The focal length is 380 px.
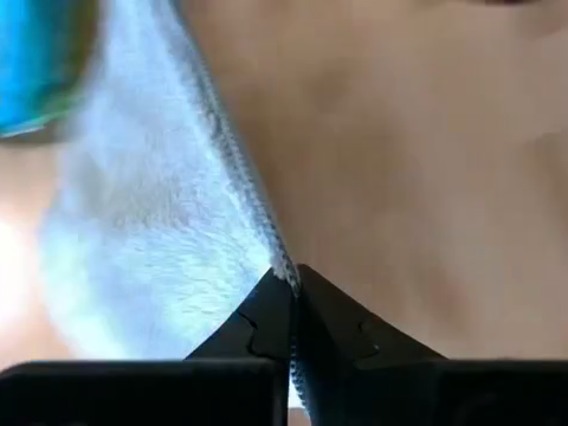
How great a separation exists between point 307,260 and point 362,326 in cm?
24.3

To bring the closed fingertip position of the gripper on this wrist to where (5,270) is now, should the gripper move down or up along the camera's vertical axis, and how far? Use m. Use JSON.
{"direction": "down", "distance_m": 0.040}

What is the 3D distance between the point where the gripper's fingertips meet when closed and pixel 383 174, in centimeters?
21.6

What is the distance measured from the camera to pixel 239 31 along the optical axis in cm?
35.1

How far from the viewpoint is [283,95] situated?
0.33 m

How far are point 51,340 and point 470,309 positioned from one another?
0.37m

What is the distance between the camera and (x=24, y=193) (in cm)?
38.8

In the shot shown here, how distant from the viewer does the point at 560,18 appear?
291 mm

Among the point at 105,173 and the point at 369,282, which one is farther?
the point at 105,173

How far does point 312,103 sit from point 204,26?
135 mm

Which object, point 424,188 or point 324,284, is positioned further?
point 424,188

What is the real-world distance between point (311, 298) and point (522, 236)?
0.26m

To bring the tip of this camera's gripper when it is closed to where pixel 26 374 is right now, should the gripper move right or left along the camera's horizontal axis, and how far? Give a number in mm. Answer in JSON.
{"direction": "left", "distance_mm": 26}

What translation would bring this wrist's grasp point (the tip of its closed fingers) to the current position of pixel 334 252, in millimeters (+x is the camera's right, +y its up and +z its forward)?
(36, -11, 198)

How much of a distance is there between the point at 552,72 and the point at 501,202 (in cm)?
10.1

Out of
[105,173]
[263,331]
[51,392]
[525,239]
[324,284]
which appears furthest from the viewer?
[105,173]

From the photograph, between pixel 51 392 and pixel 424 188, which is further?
pixel 424 188

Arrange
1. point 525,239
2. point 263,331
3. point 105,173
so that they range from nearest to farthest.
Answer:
point 263,331 < point 525,239 < point 105,173

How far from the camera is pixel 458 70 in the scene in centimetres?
30.3

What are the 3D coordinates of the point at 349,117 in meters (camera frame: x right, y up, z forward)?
(0.053, 0.078, 0.318)

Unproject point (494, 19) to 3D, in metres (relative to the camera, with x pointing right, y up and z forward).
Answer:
(0.160, 0.148, 0.301)

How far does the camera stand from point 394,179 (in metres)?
0.30

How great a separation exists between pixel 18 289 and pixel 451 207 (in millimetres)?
414

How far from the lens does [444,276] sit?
288 millimetres

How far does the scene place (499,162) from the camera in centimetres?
28.9

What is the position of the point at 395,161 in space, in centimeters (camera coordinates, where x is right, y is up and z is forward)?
(8.7, 4.0, 30.6)

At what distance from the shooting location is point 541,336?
0.27 m
